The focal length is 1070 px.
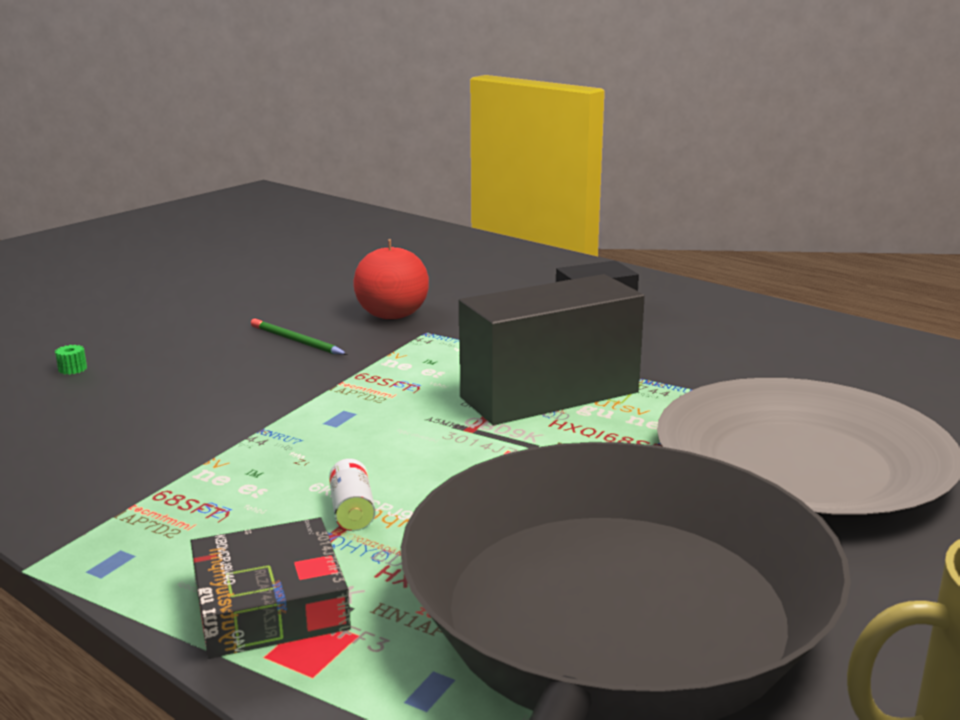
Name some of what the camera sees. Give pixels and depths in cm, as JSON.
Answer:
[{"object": "plate", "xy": [818, 442], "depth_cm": 77.9}, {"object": "box", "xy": [269, 587], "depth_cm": 57.4}]

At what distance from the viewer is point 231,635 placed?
1.842 feet

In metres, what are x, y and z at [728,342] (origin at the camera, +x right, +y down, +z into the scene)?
(0.226, -0.016, 0.970)

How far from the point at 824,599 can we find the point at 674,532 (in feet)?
0.413

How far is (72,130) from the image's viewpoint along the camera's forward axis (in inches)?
154.40

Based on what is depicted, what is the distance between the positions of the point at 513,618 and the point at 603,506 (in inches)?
4.90

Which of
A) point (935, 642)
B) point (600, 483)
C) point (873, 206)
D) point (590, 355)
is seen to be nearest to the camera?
point (935, 642)

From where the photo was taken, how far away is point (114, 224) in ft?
4.403

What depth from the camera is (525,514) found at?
674mm

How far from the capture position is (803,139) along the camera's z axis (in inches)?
148.13

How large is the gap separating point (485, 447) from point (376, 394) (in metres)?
0.129

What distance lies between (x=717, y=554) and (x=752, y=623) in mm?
68

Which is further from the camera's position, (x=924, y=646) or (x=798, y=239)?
(x=798, y=239)

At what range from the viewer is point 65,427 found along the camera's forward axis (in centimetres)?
81.7

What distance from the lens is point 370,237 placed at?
1.284 meters

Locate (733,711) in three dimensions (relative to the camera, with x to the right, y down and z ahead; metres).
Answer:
(0.124, 0.172, 0.521)

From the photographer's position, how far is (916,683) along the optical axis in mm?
544

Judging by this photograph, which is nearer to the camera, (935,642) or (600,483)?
(935,642)
